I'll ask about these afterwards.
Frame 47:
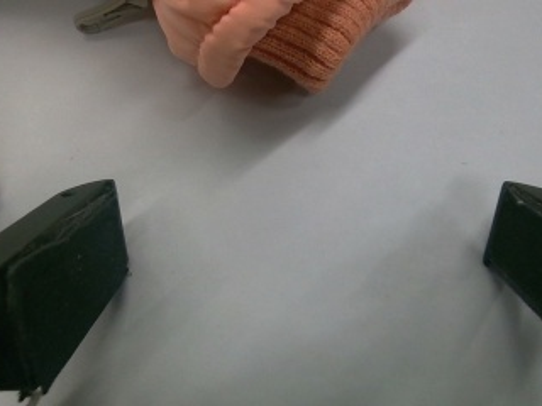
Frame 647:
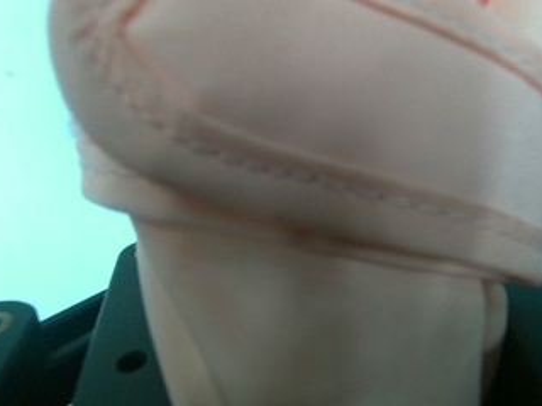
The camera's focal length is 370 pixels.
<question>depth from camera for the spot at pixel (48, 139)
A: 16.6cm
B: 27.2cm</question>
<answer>A</answer>
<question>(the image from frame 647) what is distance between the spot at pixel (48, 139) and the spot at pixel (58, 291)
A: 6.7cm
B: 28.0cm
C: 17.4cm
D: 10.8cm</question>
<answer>A</answer>
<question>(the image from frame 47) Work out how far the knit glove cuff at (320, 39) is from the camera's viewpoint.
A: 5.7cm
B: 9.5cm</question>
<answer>B</answer>
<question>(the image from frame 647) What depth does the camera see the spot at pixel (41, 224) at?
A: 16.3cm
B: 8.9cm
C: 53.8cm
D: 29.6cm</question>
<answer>A</answer>
